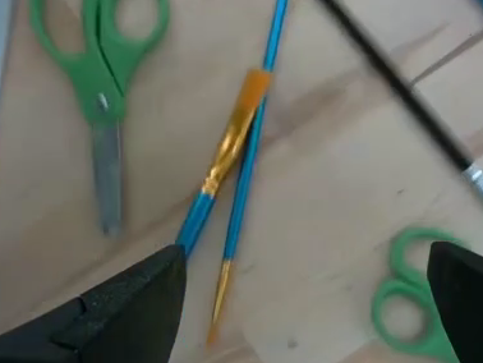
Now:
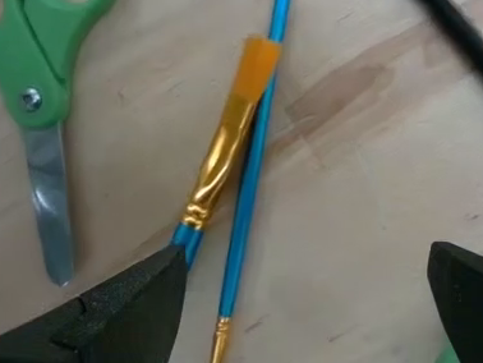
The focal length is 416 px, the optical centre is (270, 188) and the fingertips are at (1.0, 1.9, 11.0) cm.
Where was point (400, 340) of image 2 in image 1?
[352, 281]
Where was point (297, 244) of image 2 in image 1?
[280, 209]
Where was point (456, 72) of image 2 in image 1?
[386, 95]
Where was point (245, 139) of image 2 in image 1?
[246, 136]
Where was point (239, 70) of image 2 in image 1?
[242, 90]
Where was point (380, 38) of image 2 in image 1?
[336, 72]
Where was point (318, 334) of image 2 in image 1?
[295, 275]
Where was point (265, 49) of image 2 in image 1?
[260, 76]
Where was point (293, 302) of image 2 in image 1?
[276, 251]
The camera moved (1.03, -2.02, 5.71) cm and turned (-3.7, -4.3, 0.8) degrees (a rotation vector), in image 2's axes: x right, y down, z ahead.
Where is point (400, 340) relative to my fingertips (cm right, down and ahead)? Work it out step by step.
In image 1: (352, 281)
Lens distortion: small
With the camera's turn undone = (352, 281) rotated by (3.7, 4.3, -0.8) degrees = (385, 253)
Shift in y = 253 - 340 = -87 px
Pixels from centre = 253 - 188 = 65 px
Depth = (focal length * move down - pixels from centre * move ahead) / shift = (416 * (-2.02) - 65 * 5.71) / (-87) = (-840.32 - 371.15) / (-87) = -1211.47 / (-87) = 13.9 cm
Right of the camera = (x - centre x) * depth / focal length = (400 - 270) * 13.9 / 416 = 4.3 cm
Down from the camera = (y - centre y) * depth / focal length = (340 - 188) * 13.9 / 416 = 5.1 cm
From the fingertips = (right, down, depth) - fingertips = (4.3, 5.1, 13.9) - (1.0, 1.9, 11.0) = (3.3, 3.2, 2.9) cm
If I closed now, would that point be between the fingertips? no
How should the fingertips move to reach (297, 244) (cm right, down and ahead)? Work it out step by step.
In image 1: (280, 209)
Lens distortion: small
With the camera's turn undone = (280, 209) rotated by (3.7, 4.3, -0.8) degrees = (311, 182)
Shift in y = 182 - 244 = -62 px
Pixels from centre = 182 - 188 = -6 px
Depth = (focal length * move down - pixels from centre * move ahead) / shift = (416 * (-2.02) - (-6) * 5.71) / (-62) = (-840.32 - (-34.26)) / (-62) = -806.06 / (-62) = 13.0 cm
Right of the camera = (x - centre x) * depth / focal length = (297 - 270) * 13.0 / 416 = 0.8 cm
Down from the camera = (y - centre y) * depth / focal length = (244 - 188) * 13.0 / 416 = 1.8 cm
From the fingertips = (right, down, depth) - fingertips = (0.8, 1.8, 13.0) - (1.0, 1.9, 11.0) = (-0.2, -0.1, 2.0) cm
If I closed now, would that point be between the fingertips? no
